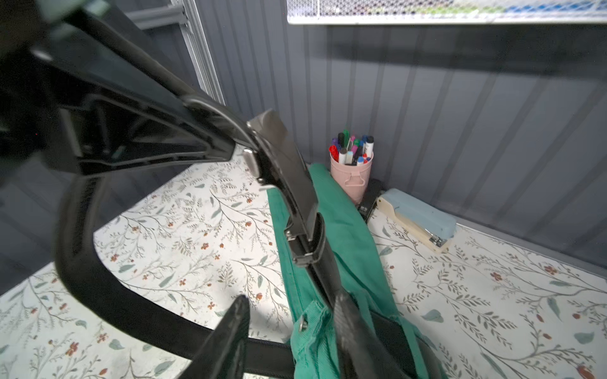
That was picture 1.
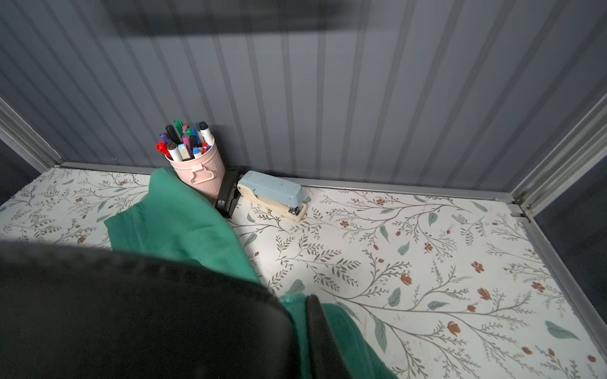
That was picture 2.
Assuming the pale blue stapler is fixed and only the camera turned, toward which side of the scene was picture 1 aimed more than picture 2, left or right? left
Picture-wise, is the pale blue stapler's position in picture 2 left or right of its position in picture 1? left
